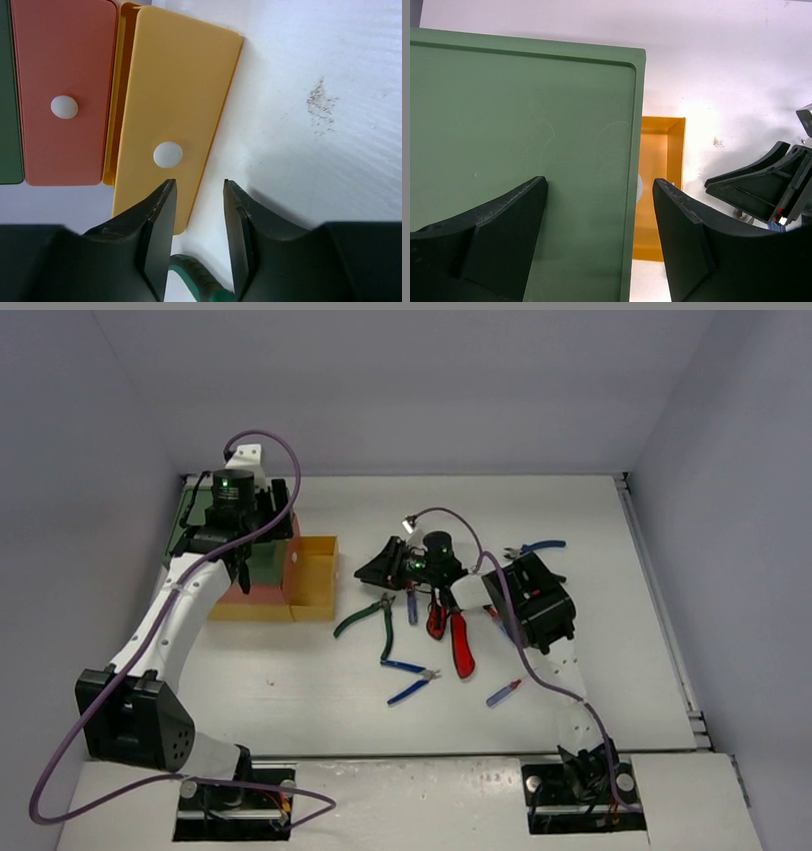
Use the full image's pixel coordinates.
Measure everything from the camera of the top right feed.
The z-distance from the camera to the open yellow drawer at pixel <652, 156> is 14.7 inches.
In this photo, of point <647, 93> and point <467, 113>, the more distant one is point <647, 93>.
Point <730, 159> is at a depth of 15.0 inches.
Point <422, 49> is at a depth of 6.3 inches.
